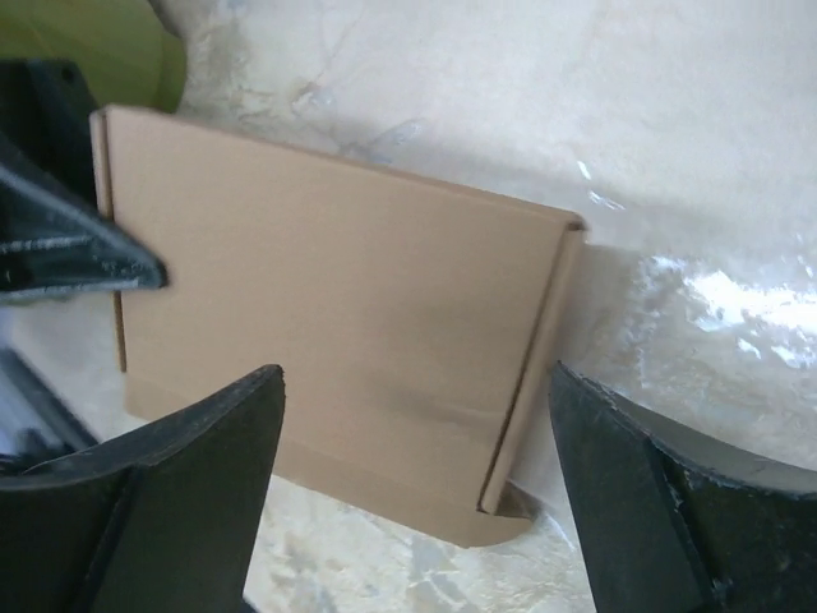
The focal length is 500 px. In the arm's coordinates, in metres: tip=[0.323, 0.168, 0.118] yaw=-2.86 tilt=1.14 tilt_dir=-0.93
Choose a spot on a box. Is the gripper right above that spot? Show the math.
Box: at (404, 294)
Where the gripper would land: (507, 376)
Error right in the picture ≈ -0.029 m
Error up in the picture ≈ 0.032 m
Picture right, in the arm's axes = (cos(yaw), sin(yaw)) = (cos(-2.86), sin(-2.86)) = (-0.961, -0.278)
Picture up, in the arm's axes = (-sin(yaw), cos(yaw)) = (0.278, -0.961)
Move = error right × picture right + error up × picture up = -0.029 × (-0.961, -0.278) + 0.032 × (0.278, -0.961) = (0.037, -0.023) m
New position = tip + move = (0.323, 0.168) + (0.037, -0.023) = (0.360, 0.145) m
Distance to move = √(0.037² + (-0.023)²) = 0.044 m
Lined up (within 0.02 m)? 0.044 ≥ 0.02, so no
